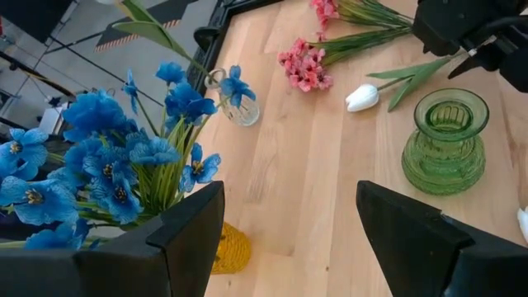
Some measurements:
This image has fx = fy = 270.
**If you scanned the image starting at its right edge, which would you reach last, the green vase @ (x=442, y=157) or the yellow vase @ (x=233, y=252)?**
the yellow vase

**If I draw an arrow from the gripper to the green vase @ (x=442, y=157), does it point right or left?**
right

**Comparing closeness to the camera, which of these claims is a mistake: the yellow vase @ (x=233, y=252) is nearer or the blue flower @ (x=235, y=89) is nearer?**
the yellow vase is nearer

